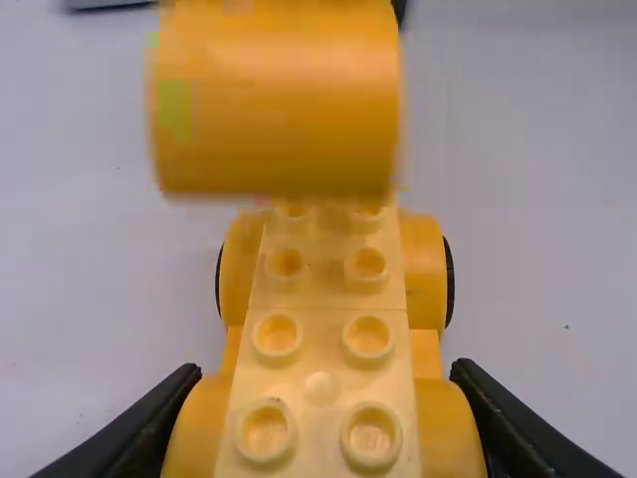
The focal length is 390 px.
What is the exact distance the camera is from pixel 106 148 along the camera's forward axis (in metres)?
0.183

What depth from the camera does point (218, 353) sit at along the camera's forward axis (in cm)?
11.3

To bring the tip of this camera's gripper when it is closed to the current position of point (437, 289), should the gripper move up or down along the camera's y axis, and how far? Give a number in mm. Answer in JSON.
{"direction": "up", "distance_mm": 24}

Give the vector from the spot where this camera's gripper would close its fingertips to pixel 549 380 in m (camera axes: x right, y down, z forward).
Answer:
(0.059, 0.003, 0.009)

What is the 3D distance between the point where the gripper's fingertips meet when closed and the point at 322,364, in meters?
0.033

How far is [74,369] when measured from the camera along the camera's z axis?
0.363 feet

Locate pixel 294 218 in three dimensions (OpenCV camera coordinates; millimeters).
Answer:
(-7, -5, 87)

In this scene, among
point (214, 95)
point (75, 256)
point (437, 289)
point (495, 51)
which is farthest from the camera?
point (495, 51)

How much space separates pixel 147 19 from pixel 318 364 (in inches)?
12.86

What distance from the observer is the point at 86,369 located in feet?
0.362

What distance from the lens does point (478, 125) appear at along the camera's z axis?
18.3cm

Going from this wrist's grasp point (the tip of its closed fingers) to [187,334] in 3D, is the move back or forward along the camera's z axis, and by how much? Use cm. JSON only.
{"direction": "forward", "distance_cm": 2.2}

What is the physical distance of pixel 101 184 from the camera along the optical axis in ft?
0.542

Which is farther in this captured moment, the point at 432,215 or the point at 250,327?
the point at 432,215

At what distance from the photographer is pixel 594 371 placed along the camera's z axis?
105 mm

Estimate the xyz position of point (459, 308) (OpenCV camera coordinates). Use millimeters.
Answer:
(41, 20, 119)

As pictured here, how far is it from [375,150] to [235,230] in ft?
0.161

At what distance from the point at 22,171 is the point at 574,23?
33.5 cm

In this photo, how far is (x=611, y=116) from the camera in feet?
0.607

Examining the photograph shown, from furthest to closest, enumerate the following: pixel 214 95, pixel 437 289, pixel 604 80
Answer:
pixel 604 80
pixel 437 289
pixel 214 95

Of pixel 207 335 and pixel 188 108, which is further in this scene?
pixel 207 335

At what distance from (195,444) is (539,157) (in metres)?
0.168

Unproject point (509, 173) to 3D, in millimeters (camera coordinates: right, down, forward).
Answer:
(75, -28, 160)

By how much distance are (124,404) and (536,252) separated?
0.445ft

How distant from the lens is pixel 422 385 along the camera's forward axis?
76mm

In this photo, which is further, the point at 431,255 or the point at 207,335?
the point at 207,335

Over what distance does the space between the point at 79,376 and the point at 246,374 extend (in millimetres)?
74
